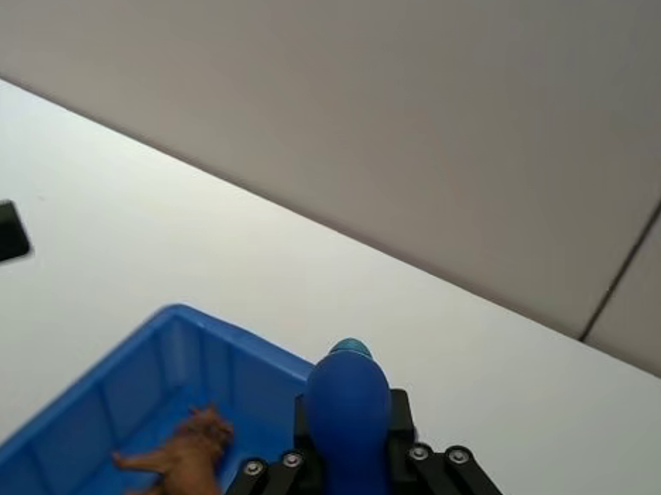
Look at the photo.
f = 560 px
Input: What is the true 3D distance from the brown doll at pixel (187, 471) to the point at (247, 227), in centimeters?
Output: Roughly 26.5 cm
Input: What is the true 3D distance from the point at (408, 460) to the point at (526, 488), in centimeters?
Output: Roughly 26.3 cm
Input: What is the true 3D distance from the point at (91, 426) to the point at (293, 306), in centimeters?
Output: Roughly 19.1 cm
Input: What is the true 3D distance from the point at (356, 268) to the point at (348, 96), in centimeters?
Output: Roughly 15.4 cm
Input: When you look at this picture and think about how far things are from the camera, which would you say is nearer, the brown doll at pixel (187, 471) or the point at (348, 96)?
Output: The brown doll at pixel (187, 471)
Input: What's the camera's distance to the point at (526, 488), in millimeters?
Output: Roughly 361 mm
